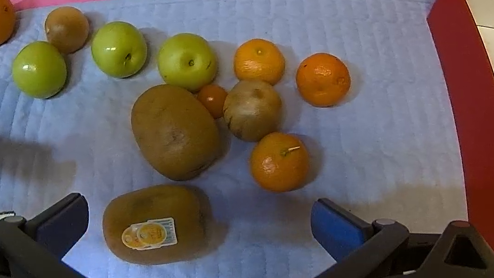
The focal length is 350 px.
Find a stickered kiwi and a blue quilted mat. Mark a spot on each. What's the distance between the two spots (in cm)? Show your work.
Stickered kiwi: at (155, 222), depth ≈ 19.5 cm
Blue quilted mat: at (363, 18), depth ≈ 29.0 cm
Offset in the image plane ≈ 23.2 cm
Depth offset = 29.0 - 19.5 = 9.5 cm
Distance = √(offset in the image plane² + depth offset²) = √(23.2² + 9.5²) = 25.1 cm
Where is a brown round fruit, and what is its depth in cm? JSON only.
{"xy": [66, 29], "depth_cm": 29.5}
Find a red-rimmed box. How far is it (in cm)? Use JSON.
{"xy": [480, 85], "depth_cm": 19.9}
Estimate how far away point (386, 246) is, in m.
0.074
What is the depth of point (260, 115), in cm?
23.2
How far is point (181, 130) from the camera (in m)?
0.221
